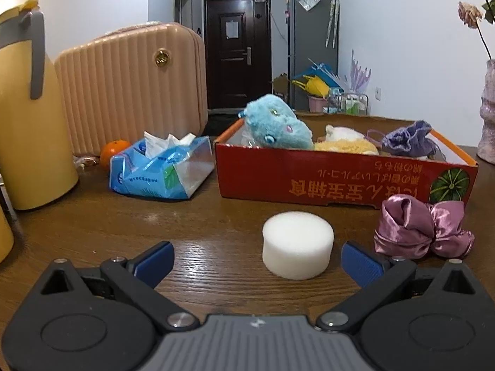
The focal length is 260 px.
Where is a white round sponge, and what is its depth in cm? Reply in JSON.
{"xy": [298, 239], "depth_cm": 20.5}
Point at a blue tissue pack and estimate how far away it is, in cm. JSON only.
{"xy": [179, 170], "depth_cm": 31.6}
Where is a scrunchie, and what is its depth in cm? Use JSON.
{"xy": [411, 228], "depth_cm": 19.2}
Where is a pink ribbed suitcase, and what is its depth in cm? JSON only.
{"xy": [137, 79], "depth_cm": 39.4}
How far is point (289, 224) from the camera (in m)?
0.22
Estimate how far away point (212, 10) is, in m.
3.93
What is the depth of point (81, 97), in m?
0.40
